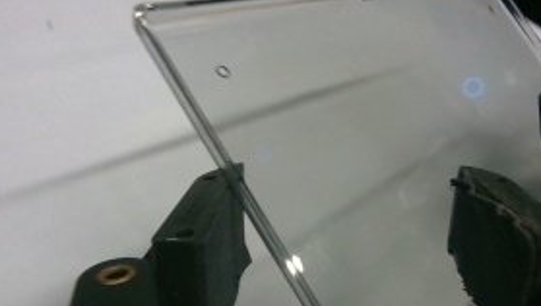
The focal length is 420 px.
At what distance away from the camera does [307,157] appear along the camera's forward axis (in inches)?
5.27

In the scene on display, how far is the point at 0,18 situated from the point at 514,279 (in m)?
0.248

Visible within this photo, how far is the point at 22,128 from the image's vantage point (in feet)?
0.580

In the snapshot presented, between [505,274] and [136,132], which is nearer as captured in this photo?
[505,274]

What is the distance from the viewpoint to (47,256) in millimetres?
141

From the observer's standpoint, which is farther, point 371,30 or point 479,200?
point 371,30

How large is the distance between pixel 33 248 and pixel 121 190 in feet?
0.116

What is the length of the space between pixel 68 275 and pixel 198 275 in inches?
3.42

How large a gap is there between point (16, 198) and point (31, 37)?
100 millimetres

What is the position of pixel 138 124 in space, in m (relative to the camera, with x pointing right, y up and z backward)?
(-0.057, 0.012, -0.193)

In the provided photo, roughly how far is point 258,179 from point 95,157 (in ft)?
0.285

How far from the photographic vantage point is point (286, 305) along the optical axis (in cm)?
14.6

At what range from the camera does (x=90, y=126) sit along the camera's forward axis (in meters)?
0.186

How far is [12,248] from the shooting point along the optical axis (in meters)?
0.140

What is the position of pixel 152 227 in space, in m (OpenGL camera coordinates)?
(-0.043, -0.028, -0.157)

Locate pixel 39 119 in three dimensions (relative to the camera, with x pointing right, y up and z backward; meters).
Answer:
(-0.094, 0.013, -0.182)

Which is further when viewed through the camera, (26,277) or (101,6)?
(101,6)

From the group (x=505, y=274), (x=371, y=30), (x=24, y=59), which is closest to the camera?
(x=505, y=274)

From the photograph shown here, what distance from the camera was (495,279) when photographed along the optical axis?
0.078m

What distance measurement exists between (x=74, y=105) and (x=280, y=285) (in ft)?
0.390

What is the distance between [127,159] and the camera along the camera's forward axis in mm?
177

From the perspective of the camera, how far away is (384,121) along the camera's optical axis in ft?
0.529

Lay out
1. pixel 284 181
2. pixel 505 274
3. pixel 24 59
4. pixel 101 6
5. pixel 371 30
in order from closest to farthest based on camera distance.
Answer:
pixel 505 274 → pixel 284 181 → pixel 371 30 → pixel 24 59 → pixel 101 6
